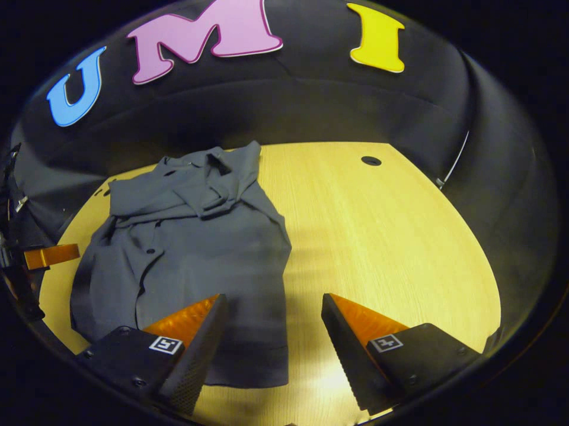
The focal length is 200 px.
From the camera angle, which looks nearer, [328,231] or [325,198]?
[328,231]

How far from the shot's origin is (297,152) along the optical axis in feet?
1.602

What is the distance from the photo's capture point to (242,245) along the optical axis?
25.6 centimetres

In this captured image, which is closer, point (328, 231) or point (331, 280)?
point (331, 280)

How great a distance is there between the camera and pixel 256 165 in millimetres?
404

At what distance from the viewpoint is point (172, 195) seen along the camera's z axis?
1.091ft

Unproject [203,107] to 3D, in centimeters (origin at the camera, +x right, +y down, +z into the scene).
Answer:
(-19.6, -30.0, 37.4)

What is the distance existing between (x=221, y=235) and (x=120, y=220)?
0.863 ft

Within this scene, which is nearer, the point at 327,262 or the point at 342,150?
the point at 327,262

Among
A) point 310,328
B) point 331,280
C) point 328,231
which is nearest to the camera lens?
point 310,328

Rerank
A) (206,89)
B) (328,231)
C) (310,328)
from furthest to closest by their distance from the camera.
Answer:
(206,89) → (328,231) → (310,328)

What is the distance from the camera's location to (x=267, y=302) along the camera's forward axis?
0.191m

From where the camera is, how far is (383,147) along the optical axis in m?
0.504

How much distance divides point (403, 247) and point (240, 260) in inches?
9.39

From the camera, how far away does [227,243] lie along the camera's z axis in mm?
261

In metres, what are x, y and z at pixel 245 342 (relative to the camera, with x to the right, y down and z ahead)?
(-0.038, 0.154, 0.154)

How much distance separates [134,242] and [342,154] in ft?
1.673

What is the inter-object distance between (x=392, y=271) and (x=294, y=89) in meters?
0.461

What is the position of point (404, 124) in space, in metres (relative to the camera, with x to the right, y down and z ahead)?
(0.375, -0.311, 0.443)

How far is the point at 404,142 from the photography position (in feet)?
1.634

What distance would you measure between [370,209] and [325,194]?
0.287 ft

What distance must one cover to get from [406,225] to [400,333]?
260mm

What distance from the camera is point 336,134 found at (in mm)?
500
